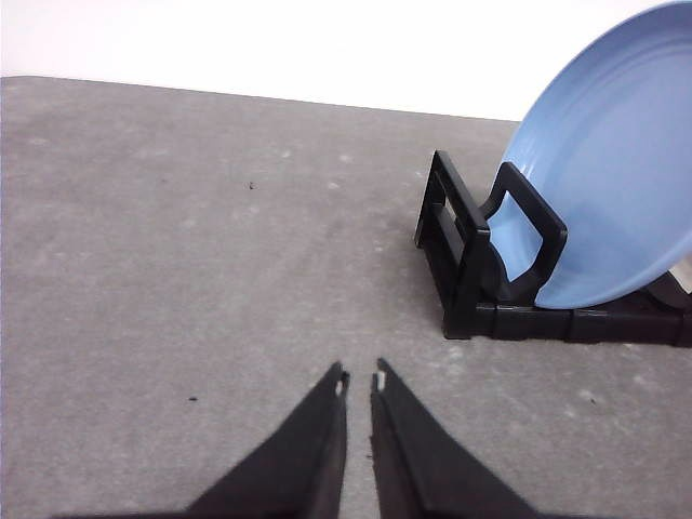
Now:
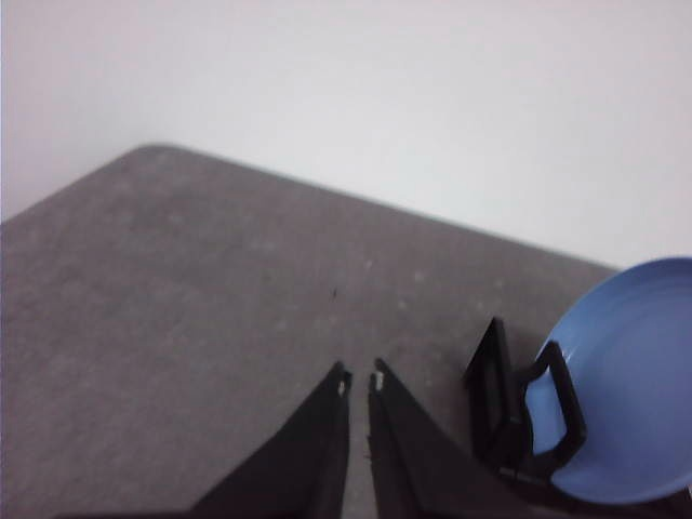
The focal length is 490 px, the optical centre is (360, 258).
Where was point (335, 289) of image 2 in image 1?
[251, 181]
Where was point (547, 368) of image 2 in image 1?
[505, 193]
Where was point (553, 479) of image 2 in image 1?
[537, 303]
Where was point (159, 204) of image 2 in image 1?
[13, 131]
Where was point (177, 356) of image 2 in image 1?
[56, 273]
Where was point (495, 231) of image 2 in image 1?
[420, 109]
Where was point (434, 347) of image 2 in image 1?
[376, 216]
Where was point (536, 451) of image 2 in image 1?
[512, 279]
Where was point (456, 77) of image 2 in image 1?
out of view
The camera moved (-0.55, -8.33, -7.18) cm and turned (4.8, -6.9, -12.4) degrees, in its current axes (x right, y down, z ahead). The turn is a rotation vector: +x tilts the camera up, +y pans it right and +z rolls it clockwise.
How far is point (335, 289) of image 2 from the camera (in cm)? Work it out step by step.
In image 1: (251, 181)
Lens distortion: small
With the camera's turn undone = (251, 181) rotated by (-4.8, 6.9, 12.4) degrees = (326, 209)
Disparity in y = 209 - 289 = -80 px
Pixels from centre = 209 - 258 = -49 px
Depth = (focal length * move down - pixels from centre * move ahead) / disparity = (490 * (-8.33) - (-49) * (-7.18)) / (-80) = (-4081.7 - 351.82) / (-80) = -4433.52 / (-80) = 55.4 cm
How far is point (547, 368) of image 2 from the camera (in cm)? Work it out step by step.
In image 1: (505, 193)
Lens distortion: small
With the camera's turn undone = (505, 193) rotated by (-4.8, 6.9, 12.4) degrees = (577, 273)
Disparity in y = 273 - 368 = -95 px
Pixels from centre = 273 - 258 = 15 px
Depth = (focal length * move down - pixels from centre * move ahead) / disparity = (490 * (-8.33) - 15 * (-7.18)) / (-95) = (-4081.7 - (-107.7)) / (-95) = -3974 / (-95) = 41.8 cm
